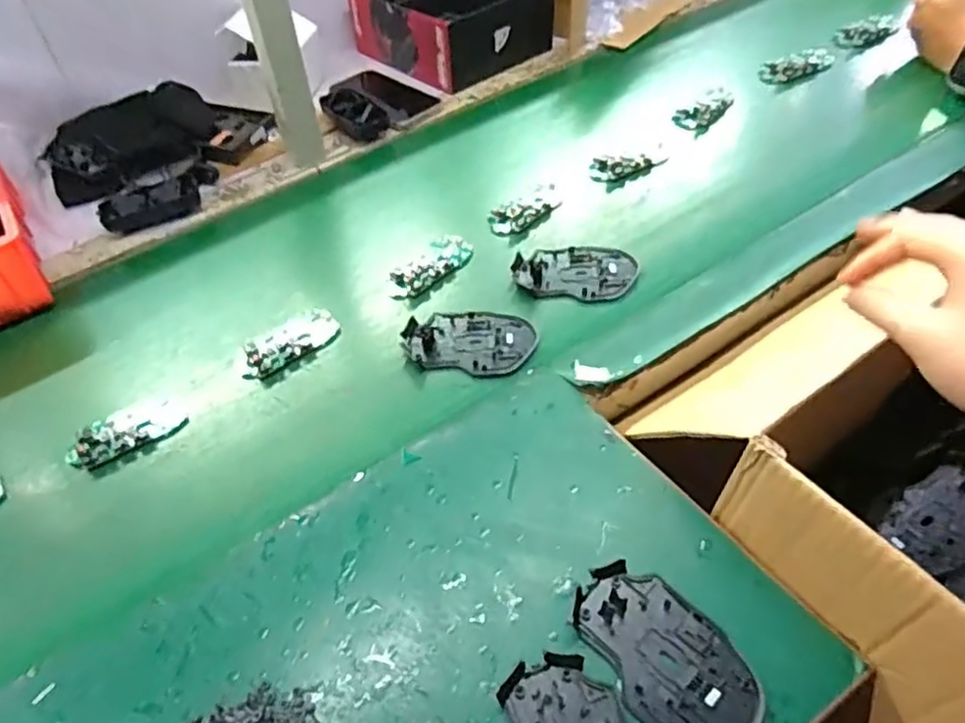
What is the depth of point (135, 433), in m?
0.543
